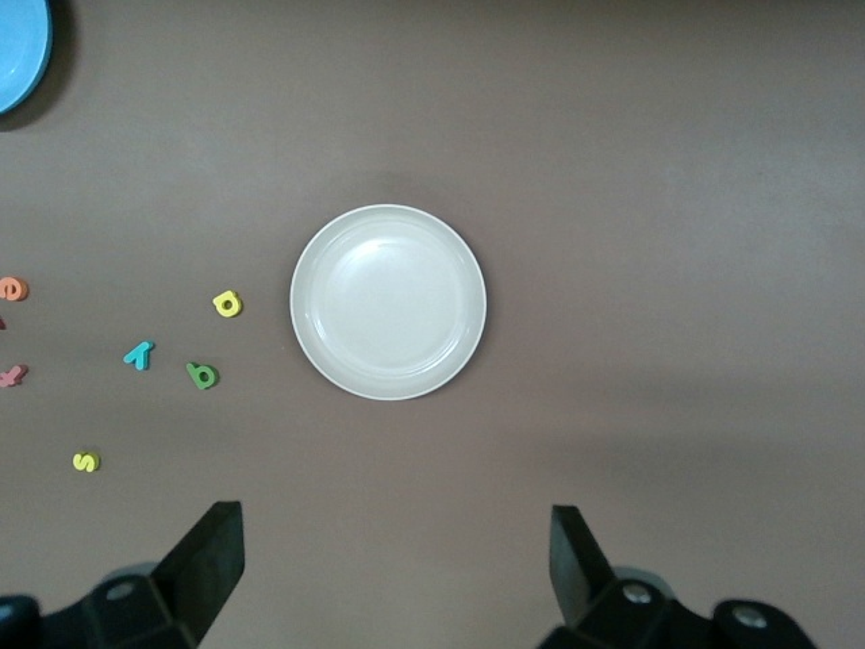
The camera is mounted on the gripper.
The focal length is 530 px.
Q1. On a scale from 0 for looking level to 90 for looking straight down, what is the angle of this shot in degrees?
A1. 82

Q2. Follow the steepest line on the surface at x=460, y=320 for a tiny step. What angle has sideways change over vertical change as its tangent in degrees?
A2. 64

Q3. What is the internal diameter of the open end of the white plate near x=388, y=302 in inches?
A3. 7

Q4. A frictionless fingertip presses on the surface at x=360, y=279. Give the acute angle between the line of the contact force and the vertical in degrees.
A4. 2

